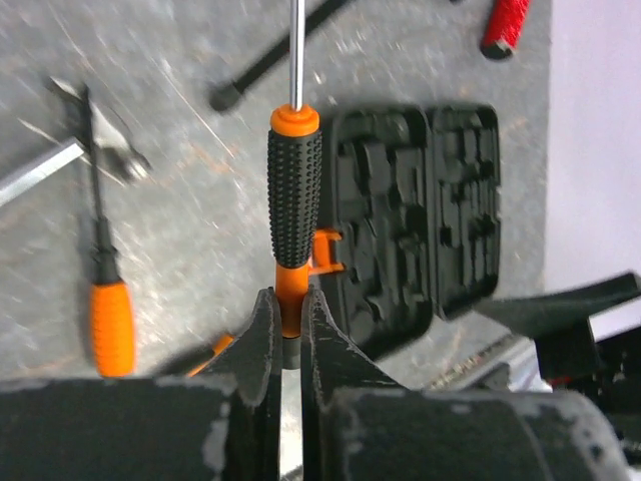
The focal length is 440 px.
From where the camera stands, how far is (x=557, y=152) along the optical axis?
77.2 cm

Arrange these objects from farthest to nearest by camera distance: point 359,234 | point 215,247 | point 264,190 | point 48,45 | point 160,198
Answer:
1. point 359,234
2. point 264,190
3. point 215,247
4. point 160,198
5. point 48,45

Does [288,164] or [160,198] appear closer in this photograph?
[288,164]

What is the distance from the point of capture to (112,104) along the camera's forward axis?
0.28 meters

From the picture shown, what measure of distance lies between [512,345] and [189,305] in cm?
58.2

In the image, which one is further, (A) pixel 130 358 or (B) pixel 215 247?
(B) pixel 215 247

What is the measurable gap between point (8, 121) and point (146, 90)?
0.09m

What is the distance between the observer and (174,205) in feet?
1.04

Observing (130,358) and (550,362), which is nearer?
(130,358)

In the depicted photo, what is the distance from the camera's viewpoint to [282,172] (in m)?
0.11

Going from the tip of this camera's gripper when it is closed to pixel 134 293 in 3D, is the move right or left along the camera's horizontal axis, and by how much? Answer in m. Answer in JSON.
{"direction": "left", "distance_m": 0.123}

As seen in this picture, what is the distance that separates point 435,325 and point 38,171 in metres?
0.47

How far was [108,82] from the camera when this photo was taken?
0.28 m

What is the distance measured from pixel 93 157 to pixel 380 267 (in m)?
0.29

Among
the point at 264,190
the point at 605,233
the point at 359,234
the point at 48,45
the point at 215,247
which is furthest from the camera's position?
the point at 605,233

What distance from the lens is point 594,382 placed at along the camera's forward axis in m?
0.34

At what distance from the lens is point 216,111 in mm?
331

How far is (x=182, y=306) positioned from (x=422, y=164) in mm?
285

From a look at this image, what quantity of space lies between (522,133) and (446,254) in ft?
0.91

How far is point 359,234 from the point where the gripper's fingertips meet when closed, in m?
0.28

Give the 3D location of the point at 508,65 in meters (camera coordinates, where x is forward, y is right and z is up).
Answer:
(0.627, 0.266, 0.248)

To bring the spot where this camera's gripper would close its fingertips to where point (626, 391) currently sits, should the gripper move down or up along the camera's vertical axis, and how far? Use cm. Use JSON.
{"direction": "down", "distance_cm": 8.8}

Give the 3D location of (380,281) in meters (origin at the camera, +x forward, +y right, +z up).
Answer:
(0.458, 0.062, -0.042)

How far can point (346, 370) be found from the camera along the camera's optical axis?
7.9 centimetres

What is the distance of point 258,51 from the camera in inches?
13.82

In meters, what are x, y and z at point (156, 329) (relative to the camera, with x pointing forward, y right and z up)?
(0.315, -0.122, -0.066)

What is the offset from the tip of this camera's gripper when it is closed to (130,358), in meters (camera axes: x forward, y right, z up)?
(0.133, -0.117, -0.060)
